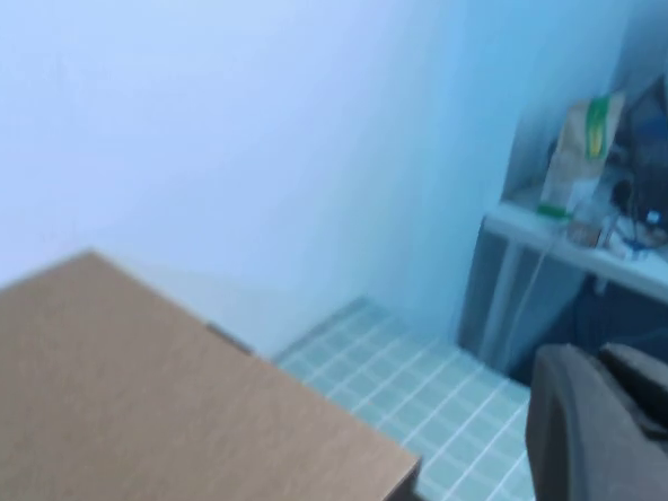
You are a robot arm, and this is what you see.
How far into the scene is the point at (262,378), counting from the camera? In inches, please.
Approx. 21.7 in
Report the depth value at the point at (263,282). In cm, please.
Approx. 88.3 cm
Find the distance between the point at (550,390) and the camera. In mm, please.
Approx. 106 mm
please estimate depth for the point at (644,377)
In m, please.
Approx. 0.101 m
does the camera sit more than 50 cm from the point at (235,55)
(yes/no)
Yes
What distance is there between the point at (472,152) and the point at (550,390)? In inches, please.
Approx. 44.7 in
